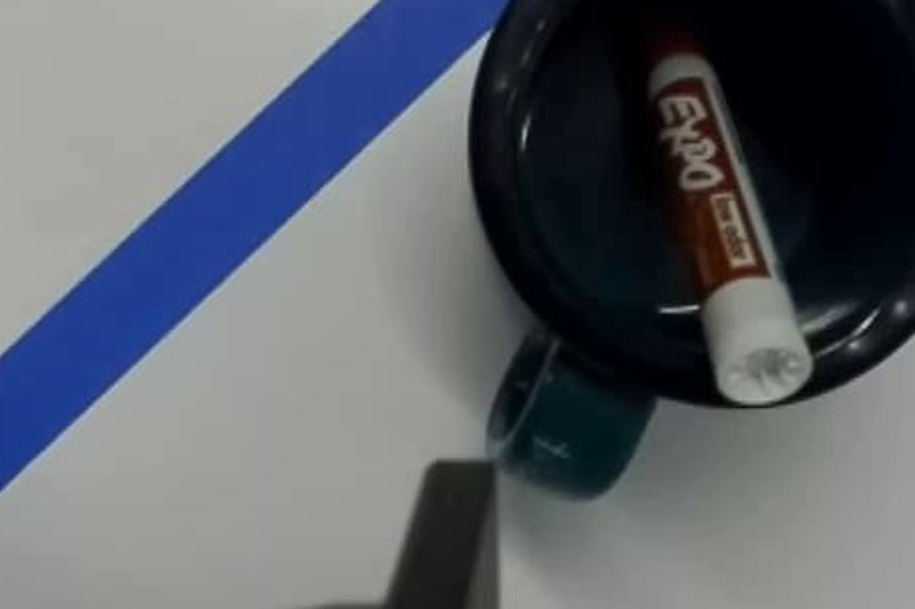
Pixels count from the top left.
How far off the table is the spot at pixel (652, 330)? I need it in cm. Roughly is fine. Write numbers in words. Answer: nine centimetres
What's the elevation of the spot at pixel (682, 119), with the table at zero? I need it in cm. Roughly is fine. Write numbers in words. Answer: six centimetres
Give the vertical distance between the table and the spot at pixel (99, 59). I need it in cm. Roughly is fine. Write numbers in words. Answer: zero centimetres
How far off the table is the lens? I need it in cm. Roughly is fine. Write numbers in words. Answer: thirty-eight centimetres
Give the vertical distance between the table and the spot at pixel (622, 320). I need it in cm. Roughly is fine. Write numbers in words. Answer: nine centimetres
